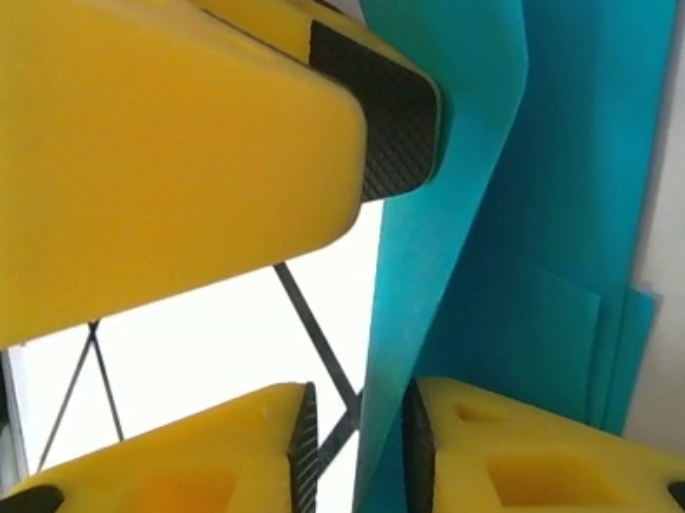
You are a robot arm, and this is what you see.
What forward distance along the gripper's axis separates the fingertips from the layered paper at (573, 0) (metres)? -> 0.021 m
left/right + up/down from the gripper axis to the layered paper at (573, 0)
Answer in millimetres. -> 27 mm right, then 52 mm up
